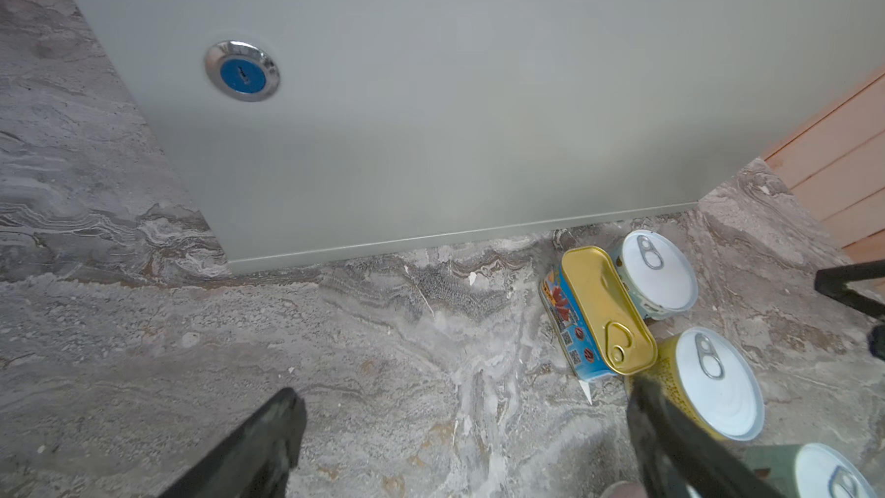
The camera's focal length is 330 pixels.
The separation between the fingertips and the gold oblong tin at (x=621, y=335) measures 22 cm.
